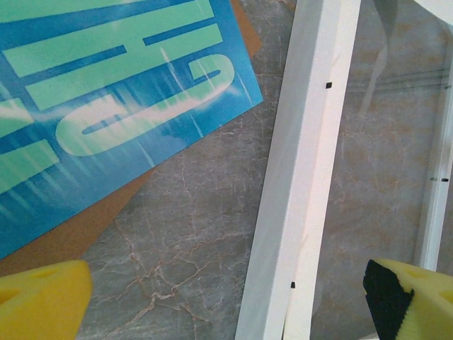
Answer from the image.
The brown board at pixel (70, 234) closer than 0.2 m to the fingertips? True or false?
Answer:
True
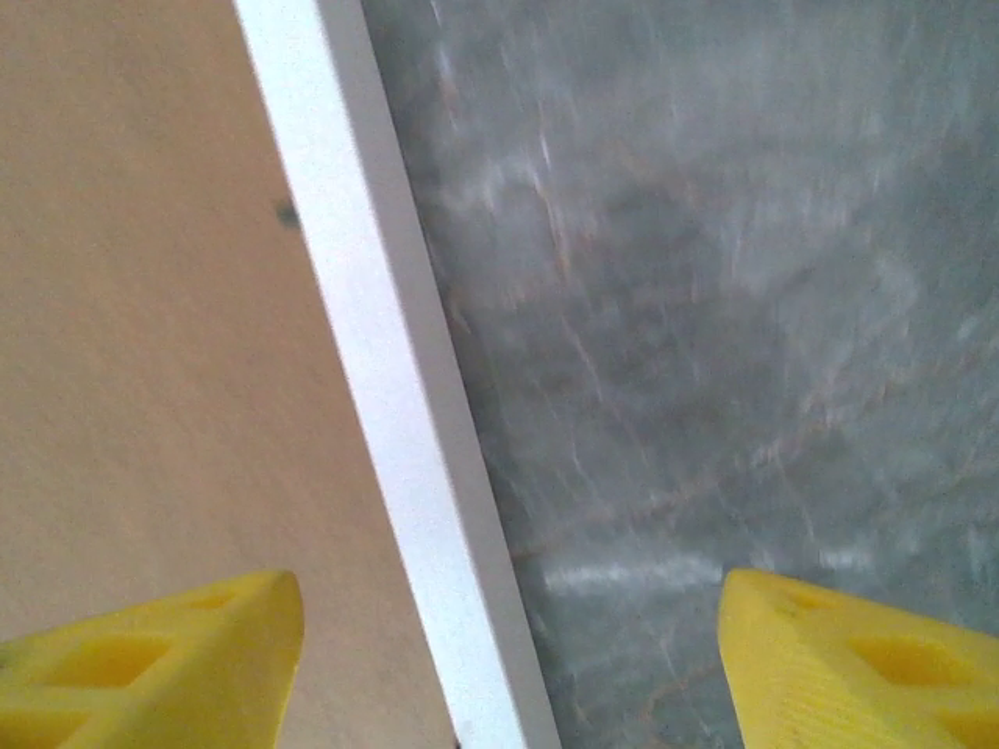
The board at pixel (156, 312) closer than 0.08 m to the fingertips? True or false?
Answer:
False
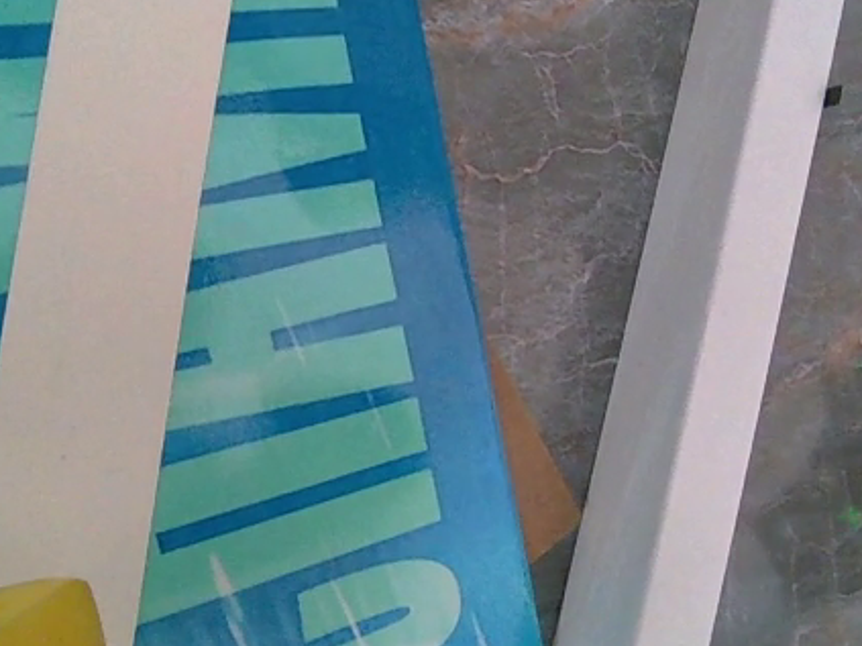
The brown backing board at pixel (543, 494) closer than 0.04 m to the fingertips? True or false?
Answer:
False
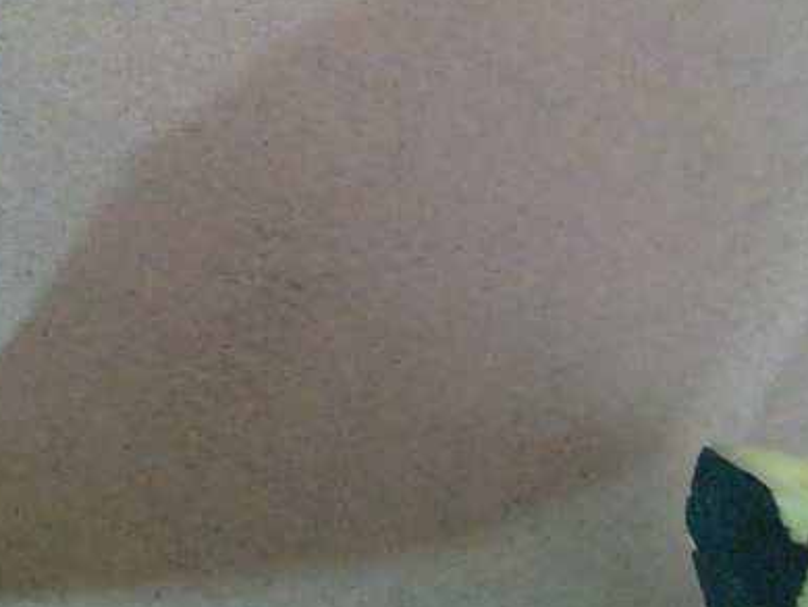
The board at pixel (397, 104) closer than 0.03 m to the fingertips? True or false?
Answer:
False
